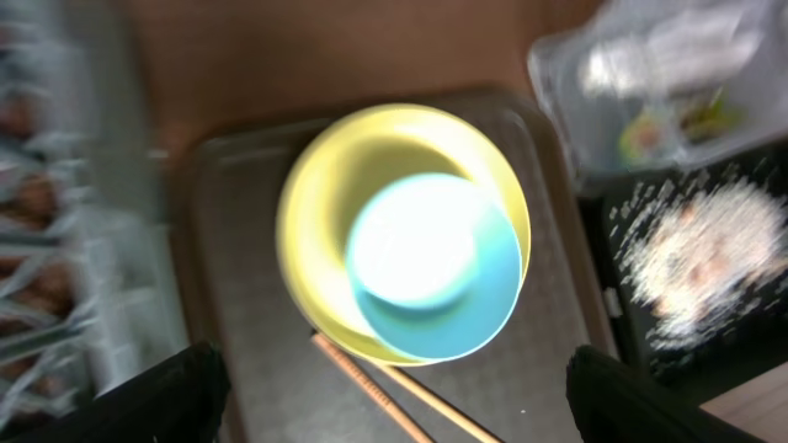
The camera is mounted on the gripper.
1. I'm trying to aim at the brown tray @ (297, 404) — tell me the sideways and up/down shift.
68 mm to the left; 162 mm down
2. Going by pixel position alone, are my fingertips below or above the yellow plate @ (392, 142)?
Below
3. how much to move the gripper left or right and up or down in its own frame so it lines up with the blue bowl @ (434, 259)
28 mm to the right; 88 mm down
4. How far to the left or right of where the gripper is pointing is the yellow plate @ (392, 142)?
4 mm to the left
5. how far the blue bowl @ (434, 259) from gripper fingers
About 214 mm
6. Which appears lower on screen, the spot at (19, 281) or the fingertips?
The fingertips
